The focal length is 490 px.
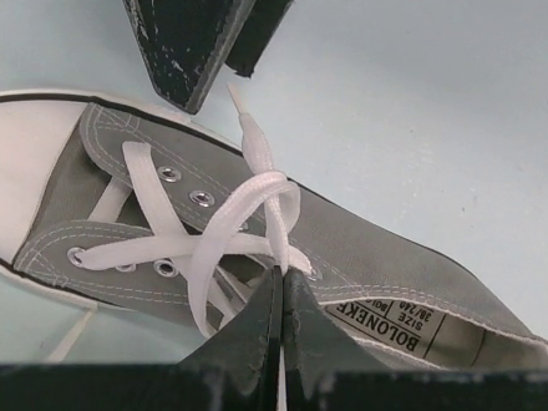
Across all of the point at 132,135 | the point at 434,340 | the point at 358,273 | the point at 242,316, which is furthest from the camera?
the point at 434,340

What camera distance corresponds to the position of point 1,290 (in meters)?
0.226

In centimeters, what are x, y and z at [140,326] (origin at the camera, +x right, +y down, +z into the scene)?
(-6.3, 5.7, 22.9)

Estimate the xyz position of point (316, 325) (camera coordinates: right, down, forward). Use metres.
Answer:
(0.009, 0.025, 0.099)

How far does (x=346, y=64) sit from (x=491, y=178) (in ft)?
0.313

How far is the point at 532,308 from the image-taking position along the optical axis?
0.245 meters

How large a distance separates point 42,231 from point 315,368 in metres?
0.144

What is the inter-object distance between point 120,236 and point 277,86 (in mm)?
113

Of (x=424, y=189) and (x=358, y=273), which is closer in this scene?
(x=358, y=273)

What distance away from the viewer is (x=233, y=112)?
0.792 ft

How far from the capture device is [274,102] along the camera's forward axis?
0.800ft

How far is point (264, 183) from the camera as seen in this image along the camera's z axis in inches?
5.77

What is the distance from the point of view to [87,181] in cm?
19.2

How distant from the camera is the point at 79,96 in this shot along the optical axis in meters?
0.210

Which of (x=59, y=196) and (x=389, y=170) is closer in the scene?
(x=59, y=196)

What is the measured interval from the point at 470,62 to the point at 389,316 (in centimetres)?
14.0

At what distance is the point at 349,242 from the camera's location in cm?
18.9

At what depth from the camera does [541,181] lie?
0.252 m

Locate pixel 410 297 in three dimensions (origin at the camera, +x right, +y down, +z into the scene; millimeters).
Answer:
(49, 33, 174)

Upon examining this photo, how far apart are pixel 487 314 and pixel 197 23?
0.144m

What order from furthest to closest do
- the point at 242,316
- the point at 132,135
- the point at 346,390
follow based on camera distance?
the point at 132,135
the point at 242,316
the point at 346,390

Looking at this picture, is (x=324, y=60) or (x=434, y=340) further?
(x=324, y=60)

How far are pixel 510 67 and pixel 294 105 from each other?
0.386 feet
